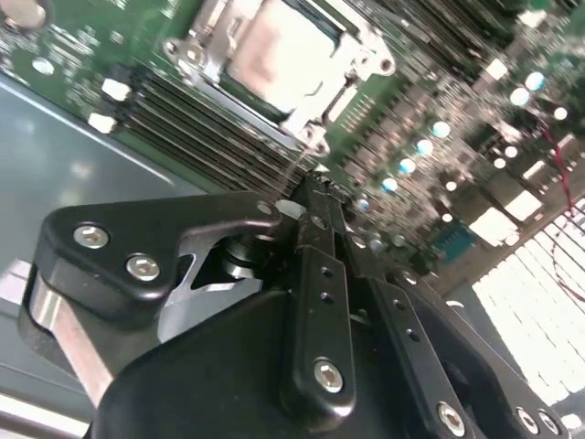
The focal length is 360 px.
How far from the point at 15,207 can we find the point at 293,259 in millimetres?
226

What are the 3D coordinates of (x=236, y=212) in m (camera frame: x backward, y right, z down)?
(-0.100, -0.015, -0.001)

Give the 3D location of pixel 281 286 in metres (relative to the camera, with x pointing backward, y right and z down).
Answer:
(-0.097, -0.002, 0.018)

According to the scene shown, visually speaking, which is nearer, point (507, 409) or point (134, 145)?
point (507, 409)

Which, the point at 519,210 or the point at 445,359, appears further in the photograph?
the point at 519,210

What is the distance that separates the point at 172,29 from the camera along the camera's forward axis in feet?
0.58

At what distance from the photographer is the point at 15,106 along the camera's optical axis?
0.19 m

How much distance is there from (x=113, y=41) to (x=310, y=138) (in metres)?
0.11

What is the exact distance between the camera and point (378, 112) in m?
0.20

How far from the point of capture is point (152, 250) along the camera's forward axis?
74 millimetres

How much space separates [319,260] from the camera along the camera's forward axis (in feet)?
0.31

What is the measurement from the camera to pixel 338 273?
9.4 centimetres

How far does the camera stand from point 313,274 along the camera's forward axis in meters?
0.09

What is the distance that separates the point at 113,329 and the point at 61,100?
0.593 feet

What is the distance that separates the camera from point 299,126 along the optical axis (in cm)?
19.9

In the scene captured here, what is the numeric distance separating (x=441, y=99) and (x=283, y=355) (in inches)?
6.93

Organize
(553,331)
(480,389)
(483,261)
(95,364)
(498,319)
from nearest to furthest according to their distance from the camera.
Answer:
(95,364)
(480,389)
(553,331)
(498,319)
(483,261)
